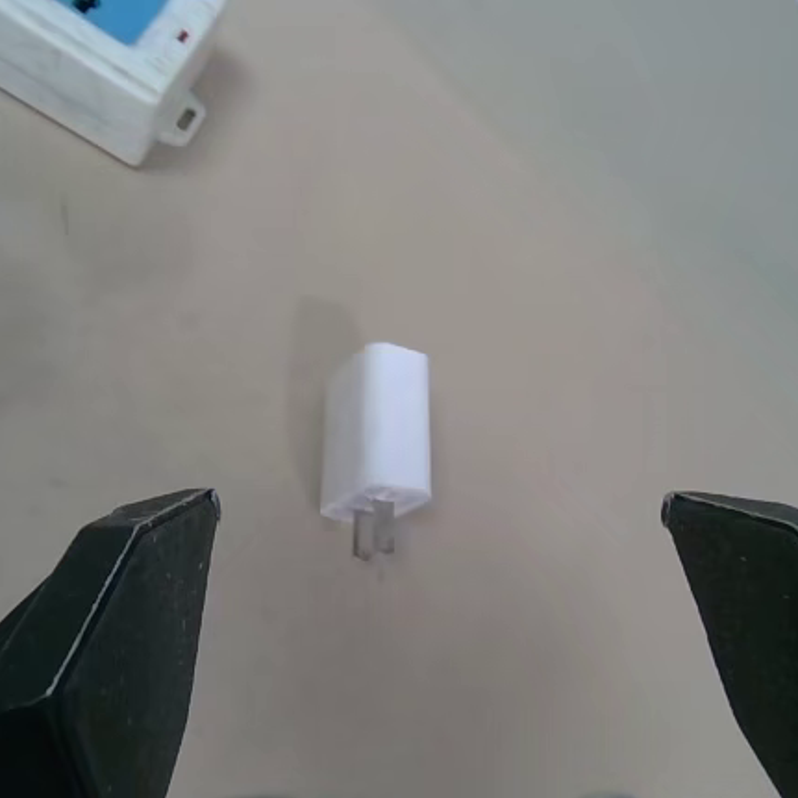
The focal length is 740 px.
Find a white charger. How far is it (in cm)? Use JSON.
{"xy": [378, 432], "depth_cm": 21.3}
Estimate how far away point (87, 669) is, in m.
0.062
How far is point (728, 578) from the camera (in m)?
0.087
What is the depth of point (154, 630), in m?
0.077
